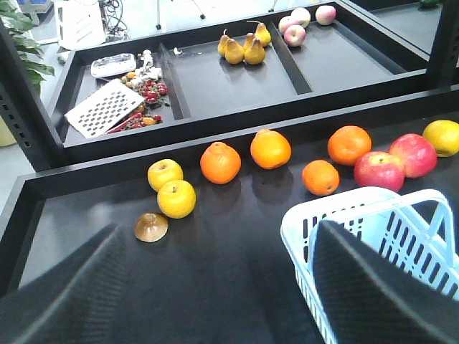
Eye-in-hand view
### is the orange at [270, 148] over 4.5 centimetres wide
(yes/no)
Yes

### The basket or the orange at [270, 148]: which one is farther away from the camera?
The orange

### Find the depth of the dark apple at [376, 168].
Approx. 69.3 centimetres

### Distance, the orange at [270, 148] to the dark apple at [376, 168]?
Approx. 22.0 centimetres

